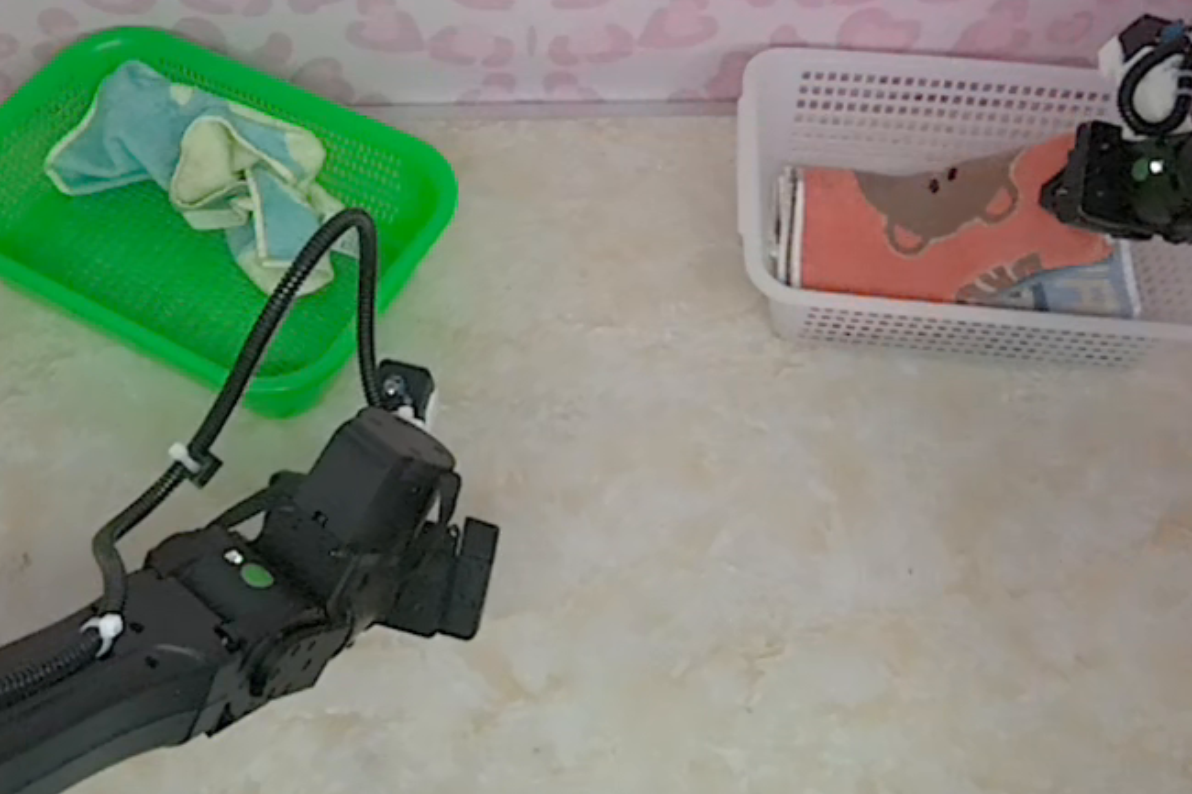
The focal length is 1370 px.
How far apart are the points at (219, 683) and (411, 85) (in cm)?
75.1
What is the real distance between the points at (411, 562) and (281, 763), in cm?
25.0
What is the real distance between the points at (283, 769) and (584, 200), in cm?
52.5
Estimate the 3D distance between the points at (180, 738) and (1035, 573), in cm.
63.9
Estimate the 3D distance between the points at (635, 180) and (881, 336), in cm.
25.8
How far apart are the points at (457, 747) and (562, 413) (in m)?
0.262
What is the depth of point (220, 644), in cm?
58.5
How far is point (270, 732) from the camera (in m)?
0.885
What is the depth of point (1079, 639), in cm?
93.4
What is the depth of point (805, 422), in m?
1.028
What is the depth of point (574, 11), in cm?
118.3
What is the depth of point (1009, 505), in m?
0.993
